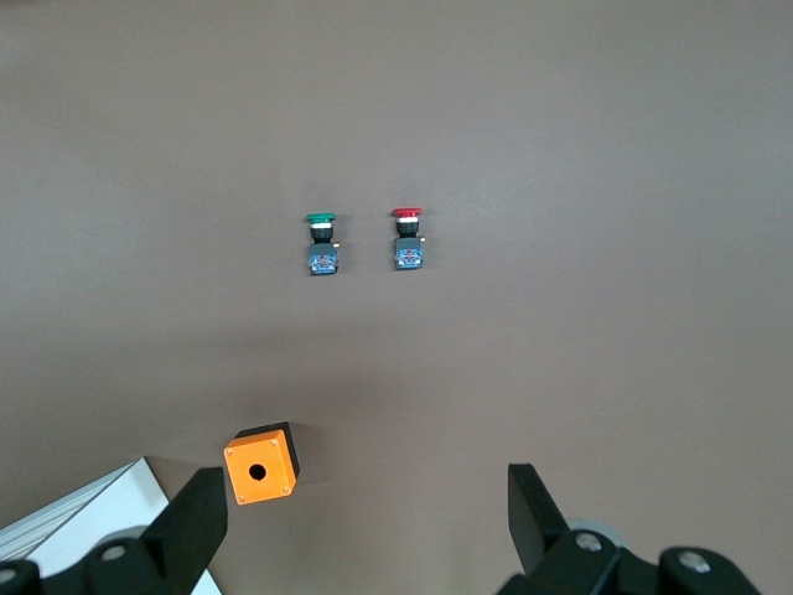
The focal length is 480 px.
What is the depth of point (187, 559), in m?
0.123
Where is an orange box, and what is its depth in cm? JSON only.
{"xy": [263, 465], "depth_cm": 61.9}
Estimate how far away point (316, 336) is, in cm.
66.2
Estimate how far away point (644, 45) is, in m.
0.619
